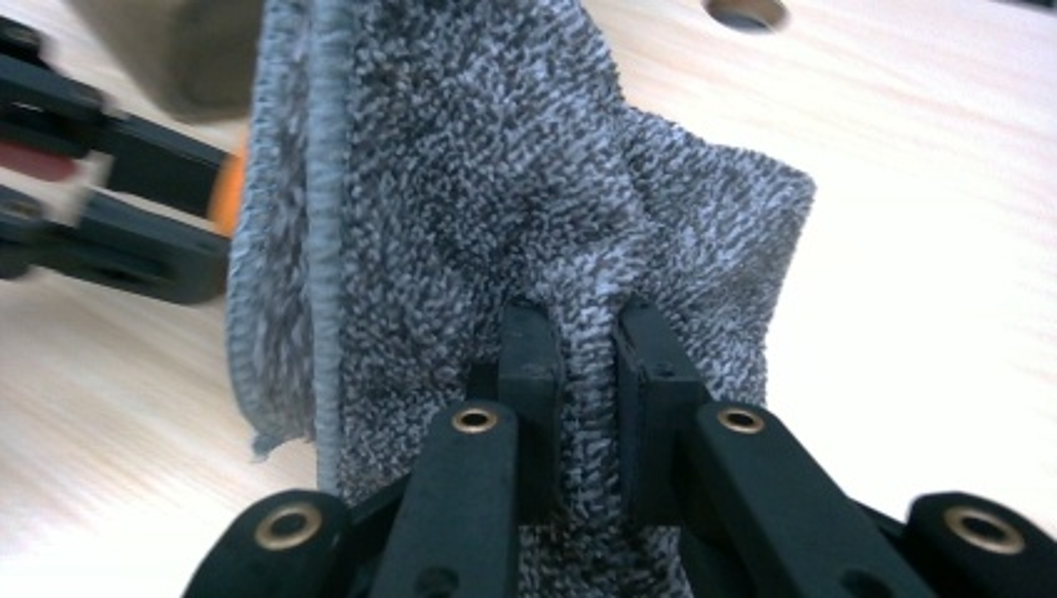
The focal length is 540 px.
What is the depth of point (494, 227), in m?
0.098
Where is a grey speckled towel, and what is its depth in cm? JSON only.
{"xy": [464, 183], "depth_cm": 9.4}
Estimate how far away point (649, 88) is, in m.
0.284
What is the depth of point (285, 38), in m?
0.083
